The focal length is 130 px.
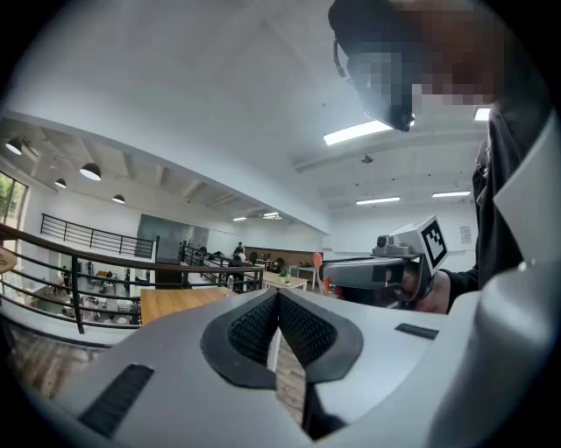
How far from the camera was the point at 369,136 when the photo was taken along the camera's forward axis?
1804 millimetres

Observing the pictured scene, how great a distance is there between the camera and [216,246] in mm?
6075

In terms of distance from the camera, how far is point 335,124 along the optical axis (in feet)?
5.880

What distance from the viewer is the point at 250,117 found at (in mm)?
1876

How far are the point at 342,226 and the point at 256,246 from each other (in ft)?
13.419

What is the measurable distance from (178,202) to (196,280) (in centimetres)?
373.7

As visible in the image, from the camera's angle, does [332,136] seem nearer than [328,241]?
Yes

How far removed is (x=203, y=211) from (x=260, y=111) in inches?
217.60

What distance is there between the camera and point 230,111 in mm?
1639

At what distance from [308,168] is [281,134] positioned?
37.04 inches

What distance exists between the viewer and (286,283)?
203.1cm

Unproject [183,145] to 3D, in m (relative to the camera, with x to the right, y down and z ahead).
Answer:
(-1.063, -0.897, 1.164)

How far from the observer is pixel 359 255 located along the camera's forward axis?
387.9 cm

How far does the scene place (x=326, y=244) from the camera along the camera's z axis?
459.3 centimetres

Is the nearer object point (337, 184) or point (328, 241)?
point (337, 184)

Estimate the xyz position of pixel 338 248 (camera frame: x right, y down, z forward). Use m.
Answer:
(2.063, 0.807, 4.315)

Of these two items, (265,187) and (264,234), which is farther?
(264,234)
